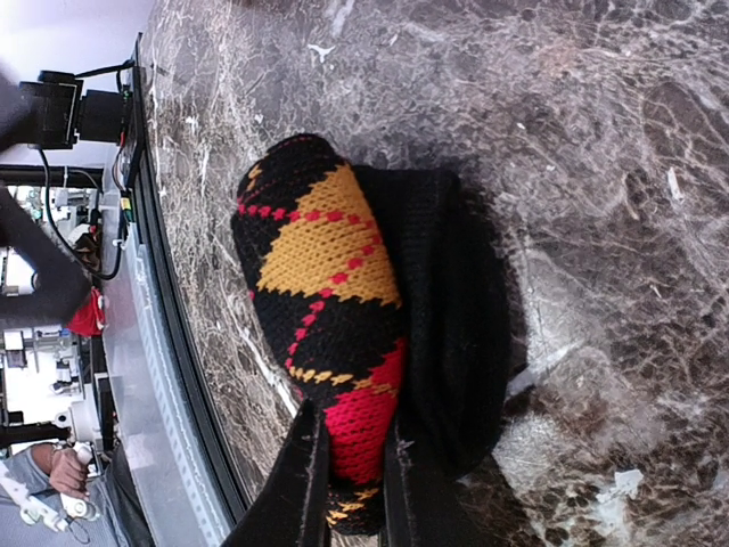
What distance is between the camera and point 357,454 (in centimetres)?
6.6

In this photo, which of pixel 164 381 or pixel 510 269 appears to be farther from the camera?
pixel 164 381

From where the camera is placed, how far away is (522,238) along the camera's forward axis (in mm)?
77

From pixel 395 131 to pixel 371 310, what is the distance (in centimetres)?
5.5

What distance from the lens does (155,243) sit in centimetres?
29.4

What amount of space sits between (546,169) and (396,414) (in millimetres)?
57

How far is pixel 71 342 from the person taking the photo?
2726 millimetres

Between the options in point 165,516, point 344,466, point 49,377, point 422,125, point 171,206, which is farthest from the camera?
point 49,377

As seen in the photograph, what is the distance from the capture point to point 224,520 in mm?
211

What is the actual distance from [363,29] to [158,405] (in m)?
0.320

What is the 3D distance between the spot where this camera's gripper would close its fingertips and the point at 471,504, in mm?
41

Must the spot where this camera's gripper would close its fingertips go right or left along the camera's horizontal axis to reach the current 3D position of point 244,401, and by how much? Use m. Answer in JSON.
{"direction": "left", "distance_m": 0.053}

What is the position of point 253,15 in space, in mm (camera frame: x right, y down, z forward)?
(-52, -135, 168)

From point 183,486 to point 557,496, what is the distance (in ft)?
0.977

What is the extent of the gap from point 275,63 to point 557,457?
0.171m

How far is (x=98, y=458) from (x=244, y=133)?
98.2 cm

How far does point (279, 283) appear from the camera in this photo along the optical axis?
3.09 inches

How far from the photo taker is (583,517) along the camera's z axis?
63 mm

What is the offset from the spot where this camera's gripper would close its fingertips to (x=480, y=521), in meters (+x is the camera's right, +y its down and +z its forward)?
(0.031, 0.033, 0.002)

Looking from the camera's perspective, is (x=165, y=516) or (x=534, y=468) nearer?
(x=534, y=468)

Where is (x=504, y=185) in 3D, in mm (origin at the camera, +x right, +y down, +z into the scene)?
(33, -19, 79)

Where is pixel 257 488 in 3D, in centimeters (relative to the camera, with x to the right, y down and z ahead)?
(-4.8, 10.8, 17.3)

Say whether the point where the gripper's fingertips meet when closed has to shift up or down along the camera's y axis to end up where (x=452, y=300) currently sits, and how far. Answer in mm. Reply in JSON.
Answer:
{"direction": "up", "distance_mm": 25}

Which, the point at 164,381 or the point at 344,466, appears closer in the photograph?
the point at 344,466

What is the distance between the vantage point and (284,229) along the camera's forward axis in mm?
76

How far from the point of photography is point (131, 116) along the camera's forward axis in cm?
36.8

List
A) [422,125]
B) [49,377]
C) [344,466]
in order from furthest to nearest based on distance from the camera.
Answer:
[49,377]
[422,125]
[344,466]
